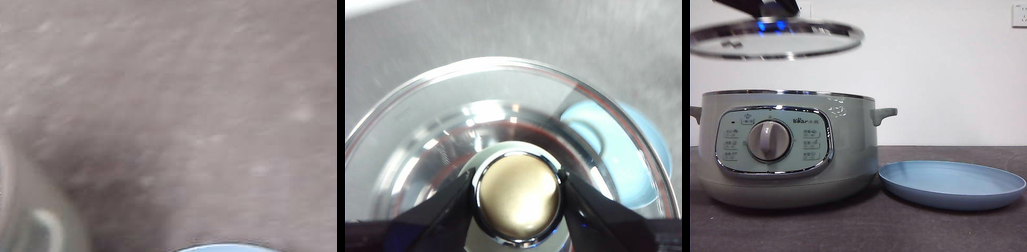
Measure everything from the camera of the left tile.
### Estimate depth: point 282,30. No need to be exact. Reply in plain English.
Point 282,30 lies at roughly 56 cm from the camera.

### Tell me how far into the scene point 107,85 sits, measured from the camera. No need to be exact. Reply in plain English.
Measured from the camera, point 107,85 is 60 cm away.

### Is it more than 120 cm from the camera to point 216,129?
No

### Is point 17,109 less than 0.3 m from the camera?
No

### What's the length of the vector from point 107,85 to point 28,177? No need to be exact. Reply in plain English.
The estimated distance from point 28,177 to point 107,85 is 24 cm.

